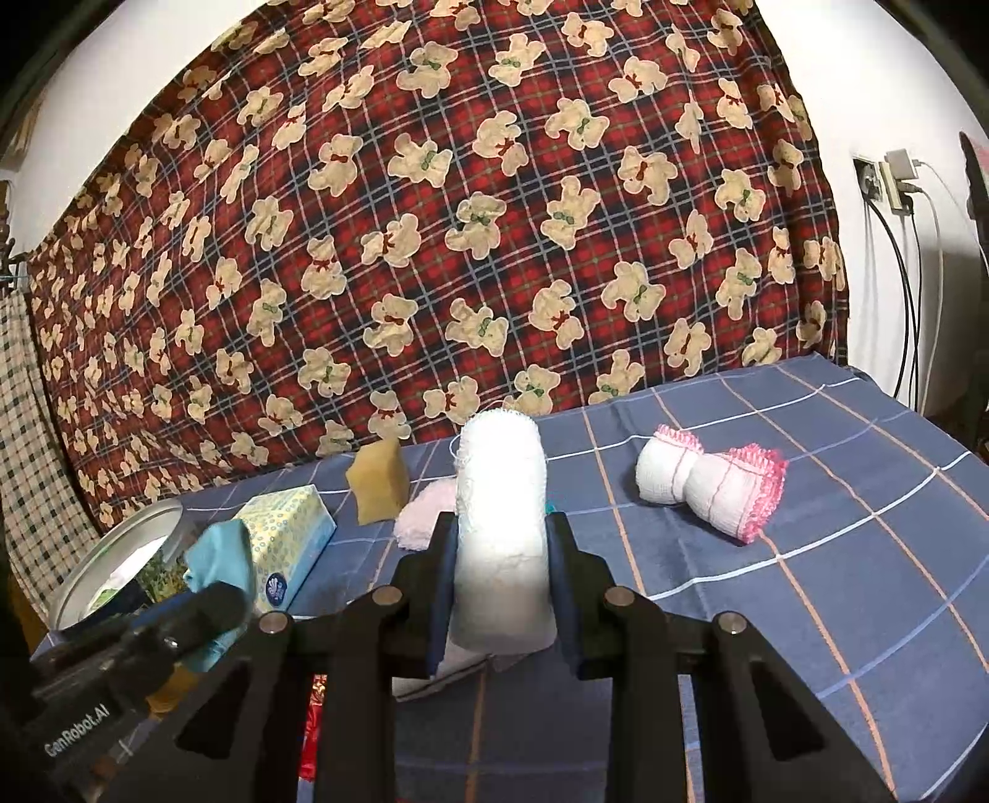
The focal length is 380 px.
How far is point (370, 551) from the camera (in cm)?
29.4
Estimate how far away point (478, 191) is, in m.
0.357
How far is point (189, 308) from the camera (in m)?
0.394
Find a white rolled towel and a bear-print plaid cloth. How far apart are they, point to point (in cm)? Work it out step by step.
White rolled towel: pixel (501, 525), depth: about 10.6 cm
Bear-print plaid cloth: pixel (464, 248), depth: about 38.6 cm
Difference in the image plane: about 22.8 cm
Depth difference = 38.6 - 10.6 = 28.0 cm
Total distance = sqrt(difference in the image plane^2 + depth difference^2) = sqrt(22.8^2 + 28.0^2) = 36.1 cm
